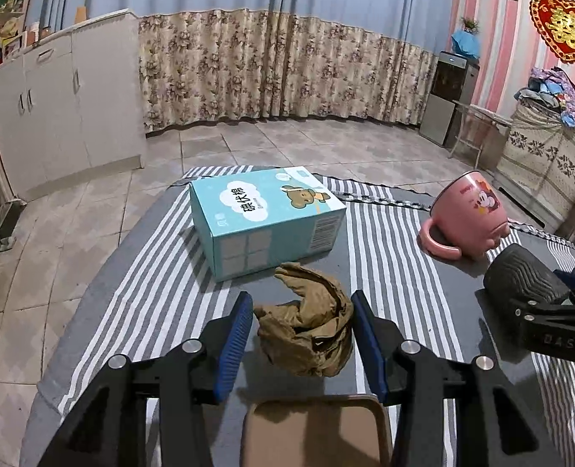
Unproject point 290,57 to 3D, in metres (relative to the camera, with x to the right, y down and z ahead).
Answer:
(0.007, -1.421, 1.758)

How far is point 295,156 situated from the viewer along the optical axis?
1.551 m

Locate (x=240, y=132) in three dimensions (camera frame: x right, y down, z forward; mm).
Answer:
(-359, -756, 1832)

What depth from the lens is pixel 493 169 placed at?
1.851 m

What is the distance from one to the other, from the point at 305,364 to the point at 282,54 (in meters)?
2.180

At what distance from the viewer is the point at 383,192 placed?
30.3 centimetres

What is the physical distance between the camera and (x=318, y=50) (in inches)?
70.73

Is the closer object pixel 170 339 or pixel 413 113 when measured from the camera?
pixel 170 339

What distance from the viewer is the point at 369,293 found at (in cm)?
19.0

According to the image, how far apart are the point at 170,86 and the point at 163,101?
0.406 feet

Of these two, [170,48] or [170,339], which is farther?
[170,48]

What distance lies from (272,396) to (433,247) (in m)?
0.200

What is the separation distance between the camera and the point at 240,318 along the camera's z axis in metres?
0.095

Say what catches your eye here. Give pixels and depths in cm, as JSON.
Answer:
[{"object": "brown board", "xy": [317, 454], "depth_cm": 9.5}, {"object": "crumpled brown paper wad", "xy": [309, 324], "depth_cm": 9.6}, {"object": "teal box", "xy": [267, 223], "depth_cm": 17.1}, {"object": "striped cloth", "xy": [149, 261], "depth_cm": 18.8}]

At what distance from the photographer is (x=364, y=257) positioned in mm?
221

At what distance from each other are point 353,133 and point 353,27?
1028 mm

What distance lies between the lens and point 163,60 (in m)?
1.410

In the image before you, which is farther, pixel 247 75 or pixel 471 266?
pixel 247 75
